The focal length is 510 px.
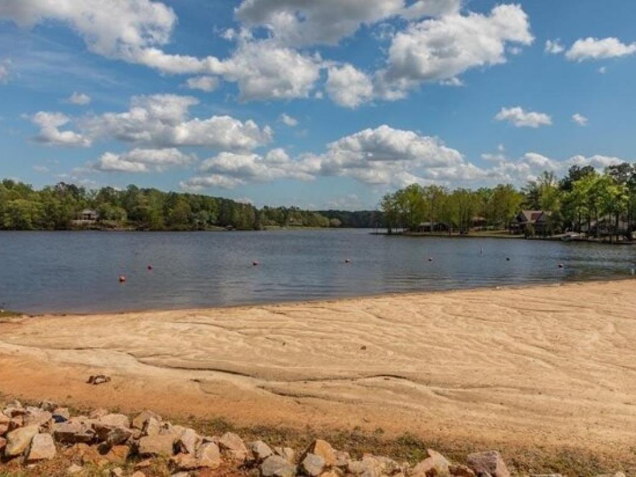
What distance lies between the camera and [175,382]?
12009 mm

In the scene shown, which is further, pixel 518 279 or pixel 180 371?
pixel 518 279

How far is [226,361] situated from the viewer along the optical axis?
529 inches

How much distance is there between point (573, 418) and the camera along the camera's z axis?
30.9ft

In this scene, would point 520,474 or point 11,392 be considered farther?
point 11,392

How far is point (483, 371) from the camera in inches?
479

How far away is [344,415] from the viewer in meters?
9.83

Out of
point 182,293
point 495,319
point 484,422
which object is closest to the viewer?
point 484,422

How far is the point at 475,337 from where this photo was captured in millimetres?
15727

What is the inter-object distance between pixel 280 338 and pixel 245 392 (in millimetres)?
4614

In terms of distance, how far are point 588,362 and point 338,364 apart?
630cm

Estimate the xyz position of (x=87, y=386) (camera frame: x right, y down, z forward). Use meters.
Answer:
(-5.29, 3.40, 11.80)

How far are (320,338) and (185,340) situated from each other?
419 centimetres

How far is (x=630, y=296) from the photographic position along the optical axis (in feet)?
81.2

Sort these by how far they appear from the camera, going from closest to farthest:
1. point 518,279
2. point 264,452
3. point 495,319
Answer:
point 264,452
point 495,319
point 518,279

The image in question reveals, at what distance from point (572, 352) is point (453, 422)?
631 centimetres

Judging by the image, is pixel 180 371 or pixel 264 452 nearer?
pixel 264 452

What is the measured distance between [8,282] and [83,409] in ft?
105

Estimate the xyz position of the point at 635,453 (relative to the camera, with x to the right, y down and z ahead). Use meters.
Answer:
(4.99, 3.39, 8.05)

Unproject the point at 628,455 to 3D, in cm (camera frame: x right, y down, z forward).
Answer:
(485, 340, 801)

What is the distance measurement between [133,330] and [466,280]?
27.6 meters

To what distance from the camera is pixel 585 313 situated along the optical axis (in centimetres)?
1967

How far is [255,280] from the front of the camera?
39.0 metres
